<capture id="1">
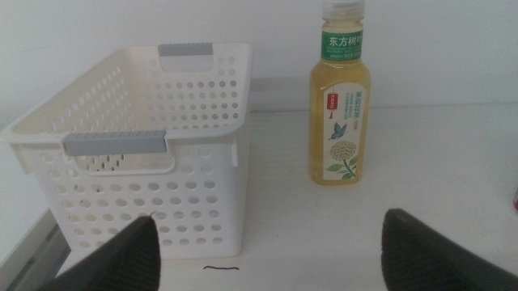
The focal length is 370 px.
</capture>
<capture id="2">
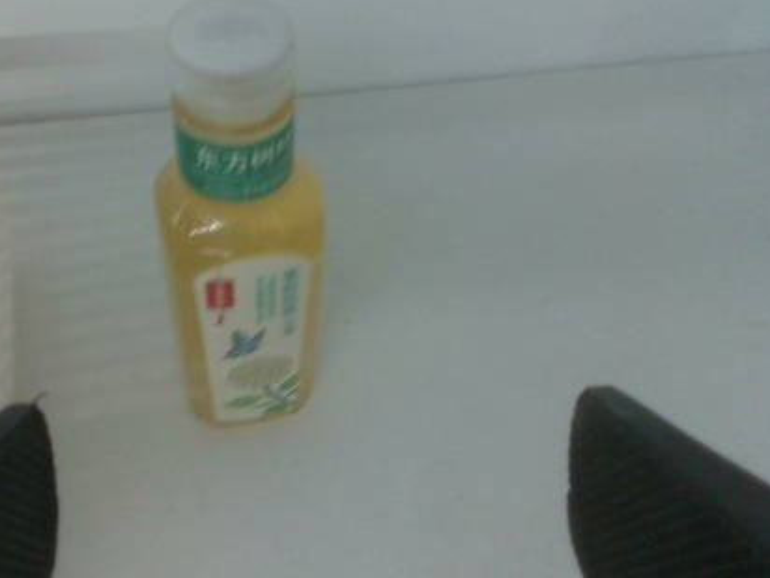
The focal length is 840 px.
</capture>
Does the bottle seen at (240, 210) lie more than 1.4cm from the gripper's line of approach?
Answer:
Yes.
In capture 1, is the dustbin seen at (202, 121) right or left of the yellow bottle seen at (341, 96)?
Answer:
Left.
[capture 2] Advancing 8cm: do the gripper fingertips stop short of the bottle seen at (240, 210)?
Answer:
Yes.
